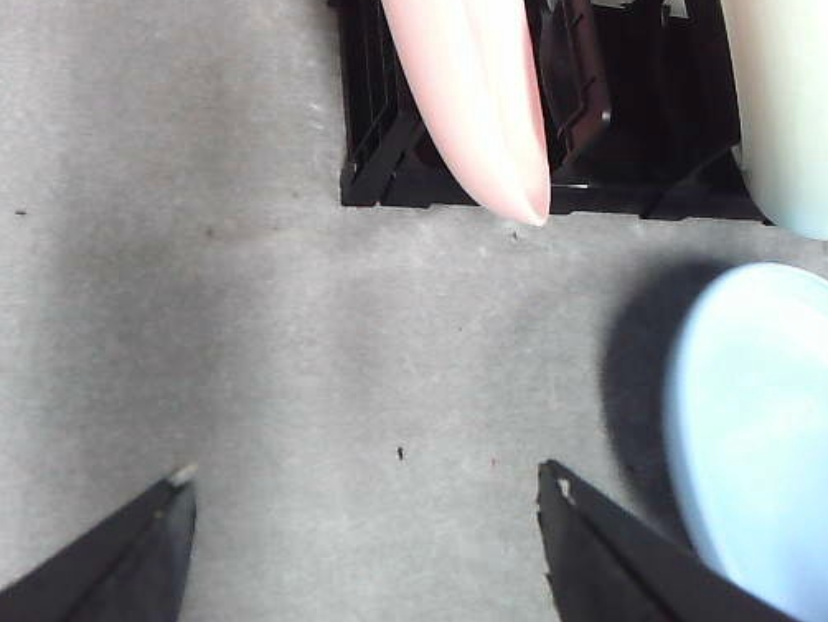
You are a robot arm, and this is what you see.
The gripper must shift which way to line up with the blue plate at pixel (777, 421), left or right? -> Should be right.
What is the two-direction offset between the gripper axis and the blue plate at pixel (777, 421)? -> Move the gripper 199 mm to the right and 111 mm down.
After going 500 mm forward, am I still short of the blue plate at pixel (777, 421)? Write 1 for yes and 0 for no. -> 0
